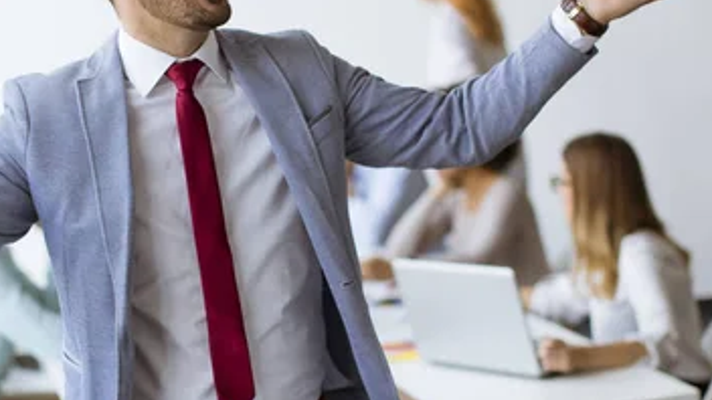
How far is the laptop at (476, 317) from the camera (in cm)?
298.0
